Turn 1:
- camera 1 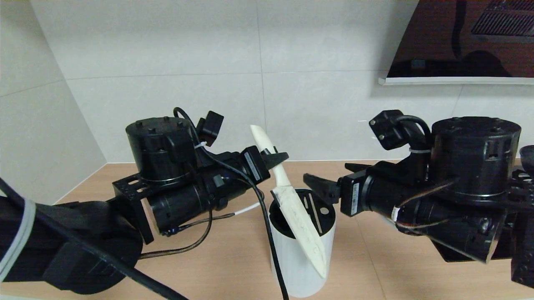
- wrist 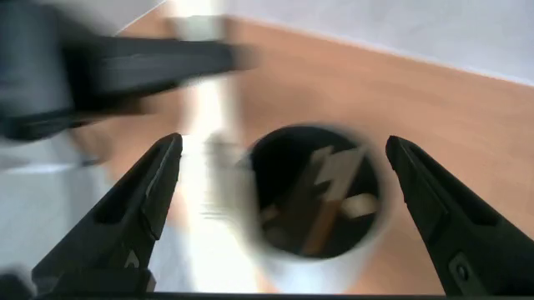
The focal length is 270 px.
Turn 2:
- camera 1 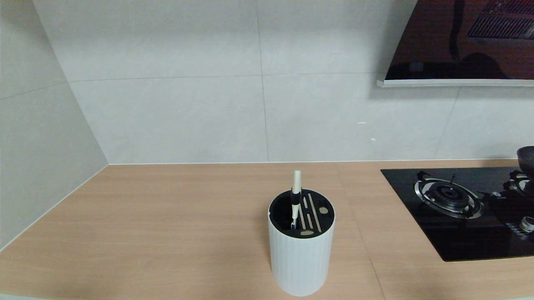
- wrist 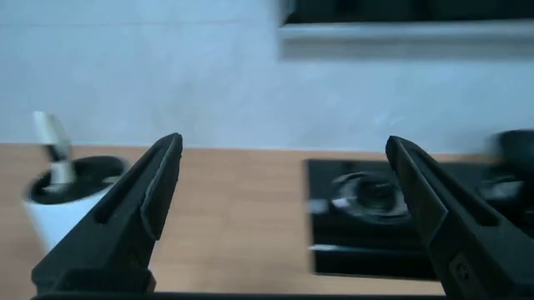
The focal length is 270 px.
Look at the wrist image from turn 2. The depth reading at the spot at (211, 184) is 75 cm.
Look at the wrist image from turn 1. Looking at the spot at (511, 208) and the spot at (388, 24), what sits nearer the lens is the spot at (511, 208).
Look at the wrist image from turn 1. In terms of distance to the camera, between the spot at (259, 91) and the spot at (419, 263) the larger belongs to the spot at (259, 91).
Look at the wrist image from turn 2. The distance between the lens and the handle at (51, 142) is 39 cm.
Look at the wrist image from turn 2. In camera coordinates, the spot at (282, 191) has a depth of 72 cm.
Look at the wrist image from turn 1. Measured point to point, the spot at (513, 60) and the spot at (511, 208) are 28 cm apart.
